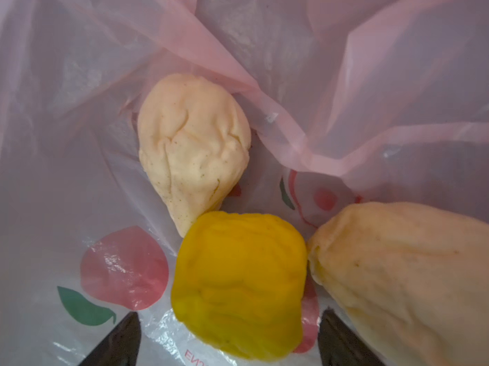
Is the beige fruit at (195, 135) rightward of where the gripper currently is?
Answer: No.
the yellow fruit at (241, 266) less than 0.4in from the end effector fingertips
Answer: No.
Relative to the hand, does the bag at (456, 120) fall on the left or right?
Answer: right
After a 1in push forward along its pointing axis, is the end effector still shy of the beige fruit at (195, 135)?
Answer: Yes.
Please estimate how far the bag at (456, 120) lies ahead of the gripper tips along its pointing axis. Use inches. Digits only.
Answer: 3.3
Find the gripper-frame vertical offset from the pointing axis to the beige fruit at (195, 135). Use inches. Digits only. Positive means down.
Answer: -2.3
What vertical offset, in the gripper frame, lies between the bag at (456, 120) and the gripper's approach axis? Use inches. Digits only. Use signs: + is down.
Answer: -2.4
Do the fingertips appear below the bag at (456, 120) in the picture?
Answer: Yes.
